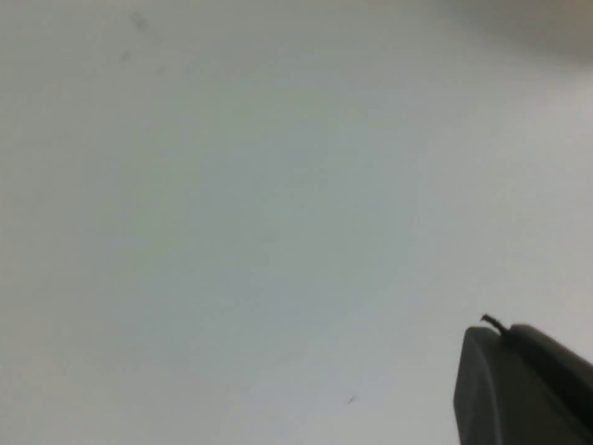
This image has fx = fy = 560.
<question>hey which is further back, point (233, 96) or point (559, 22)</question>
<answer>Point (559, 22).</answer>
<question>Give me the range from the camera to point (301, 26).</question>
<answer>~226 mm.</answer>
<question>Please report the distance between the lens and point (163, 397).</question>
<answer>~227 mm.</answer>
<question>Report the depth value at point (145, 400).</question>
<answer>~225 mm.</answer>
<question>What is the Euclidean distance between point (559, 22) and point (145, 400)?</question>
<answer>~244 mm.</answer>
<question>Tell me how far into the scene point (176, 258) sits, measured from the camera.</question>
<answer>~224 mm.</answer>
